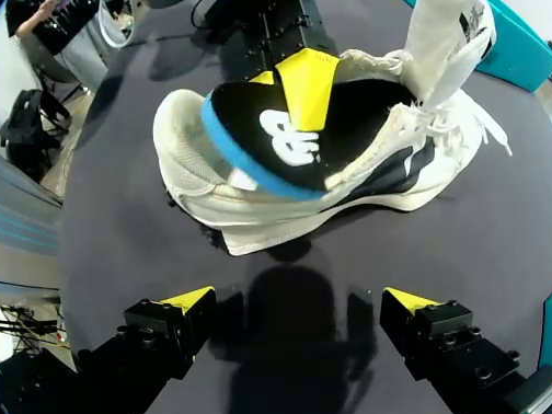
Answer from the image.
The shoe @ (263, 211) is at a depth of 11.7 centimetres.
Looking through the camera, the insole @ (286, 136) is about 9.3 centimetres away.
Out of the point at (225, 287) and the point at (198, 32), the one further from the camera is the point at (198, 32).
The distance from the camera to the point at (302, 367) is 15.4 centimetres.
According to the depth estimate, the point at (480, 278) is 15.6 centimetres from the camera.
